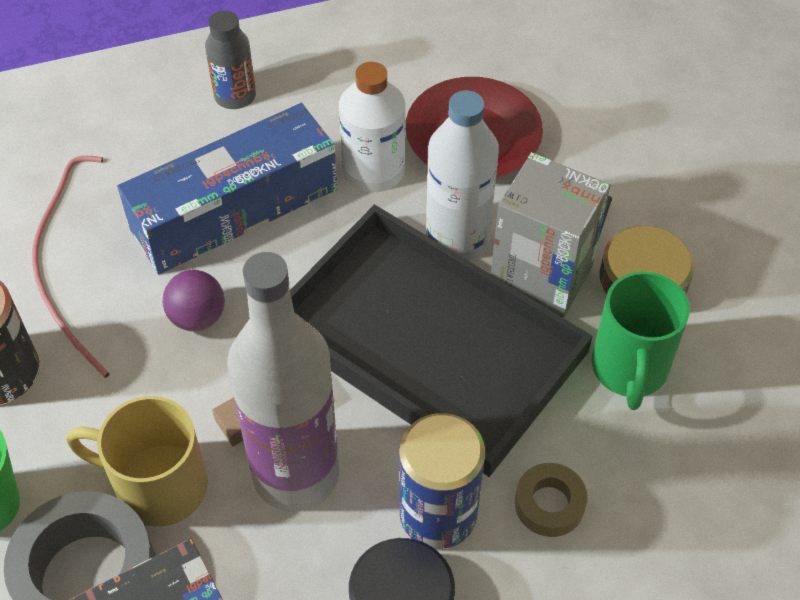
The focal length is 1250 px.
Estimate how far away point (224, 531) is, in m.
1.054
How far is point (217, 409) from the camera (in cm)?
109.5
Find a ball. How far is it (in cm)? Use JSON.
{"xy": [193, 300], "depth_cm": 112.2}
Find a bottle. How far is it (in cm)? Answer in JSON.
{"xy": [462, 178], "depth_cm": 110.6}
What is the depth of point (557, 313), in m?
1.169
